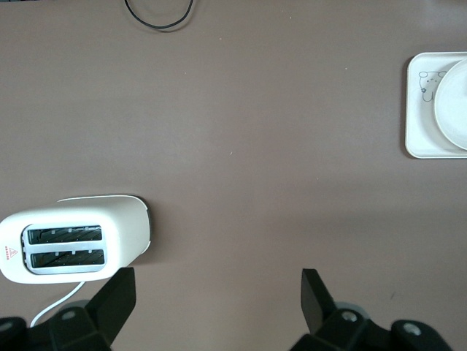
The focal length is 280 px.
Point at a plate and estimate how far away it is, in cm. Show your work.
Position in the image: (451, 93)
Endpoints: (450, 69), (450, 141)
Size in pixels = 141 - 69 = 72 px
Real size ≈ 14.6 cm
Distance = focal length * real size / size in pixels = 280 * 14.6 / 72 = 56.8 cm
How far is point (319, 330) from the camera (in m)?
0.099
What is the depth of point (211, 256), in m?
0.626
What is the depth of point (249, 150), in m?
0.611
